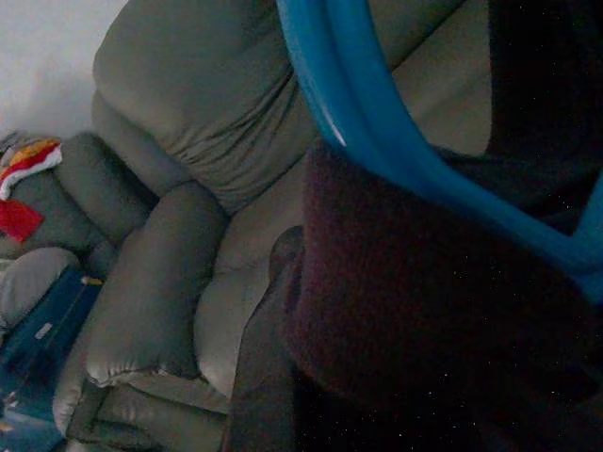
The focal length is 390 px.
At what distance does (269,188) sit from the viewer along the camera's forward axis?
91.2 cm

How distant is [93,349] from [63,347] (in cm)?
33.5

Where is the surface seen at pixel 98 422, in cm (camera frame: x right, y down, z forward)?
(-45.0, 42.6, 83.1)

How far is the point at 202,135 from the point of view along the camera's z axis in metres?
0.965

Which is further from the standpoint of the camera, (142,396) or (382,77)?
(142,396)

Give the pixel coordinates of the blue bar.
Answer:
(377,142)

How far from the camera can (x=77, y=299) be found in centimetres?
110.7

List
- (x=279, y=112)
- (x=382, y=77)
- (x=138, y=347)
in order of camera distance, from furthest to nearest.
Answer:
(x=279, y=112), (x=138, y=347), (x=382, y=77)

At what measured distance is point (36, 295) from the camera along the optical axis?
1051mm

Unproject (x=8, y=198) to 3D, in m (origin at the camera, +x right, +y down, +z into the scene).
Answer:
(-0.949, -0.094, 1.221)

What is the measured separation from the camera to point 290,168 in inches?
35.41

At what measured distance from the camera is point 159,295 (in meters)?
0.776

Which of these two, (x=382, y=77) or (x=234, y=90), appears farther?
(x=234, y=90)

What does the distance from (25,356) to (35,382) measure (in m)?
0.070

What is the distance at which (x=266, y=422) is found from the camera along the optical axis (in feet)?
0.187

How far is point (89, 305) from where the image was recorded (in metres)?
1.122

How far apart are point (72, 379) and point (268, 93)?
755 millimetres

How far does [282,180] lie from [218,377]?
0.439 meters
